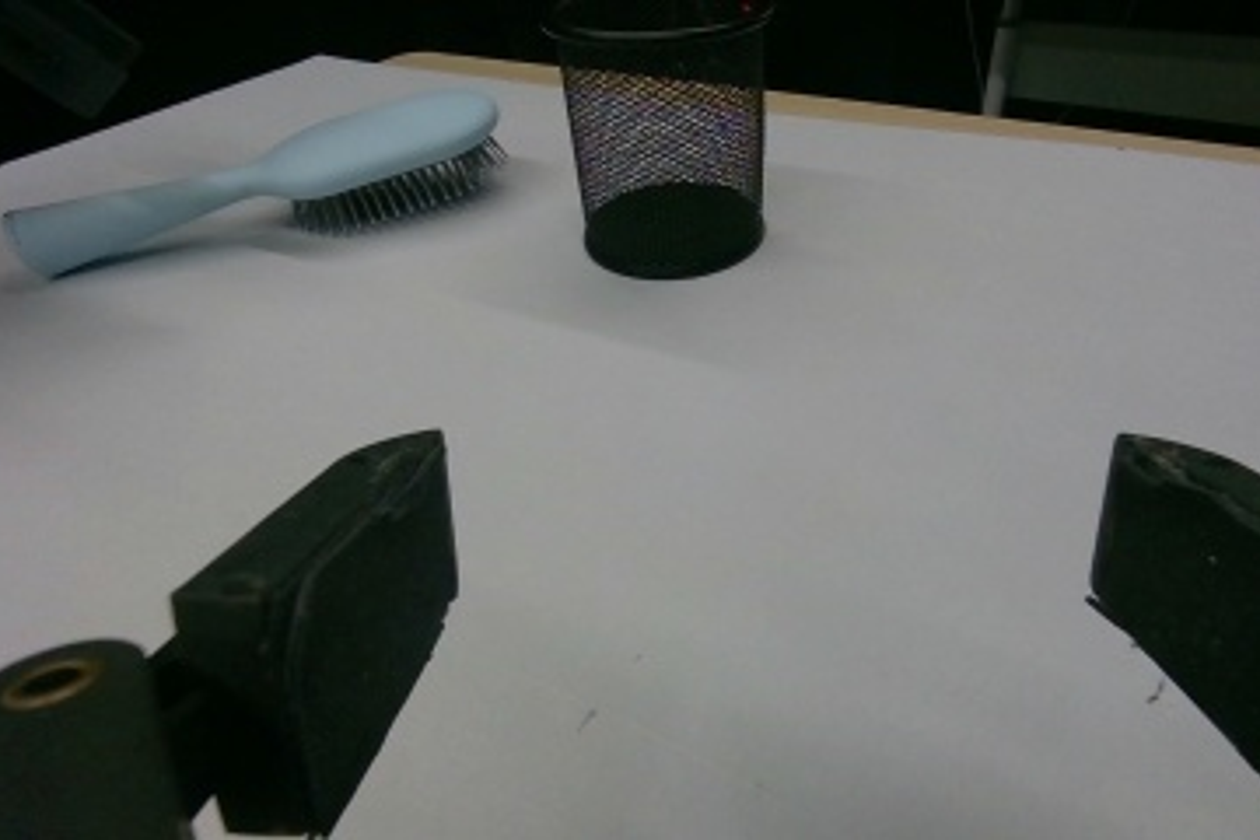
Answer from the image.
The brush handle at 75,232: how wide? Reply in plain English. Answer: Width-wise, the brush handle at 75,232 comes in at 2.5 cm.
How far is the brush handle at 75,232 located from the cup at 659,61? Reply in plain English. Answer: Straight-line distance, the brush handle at 75,232 to the cup at 659,61: 28.8 cm.
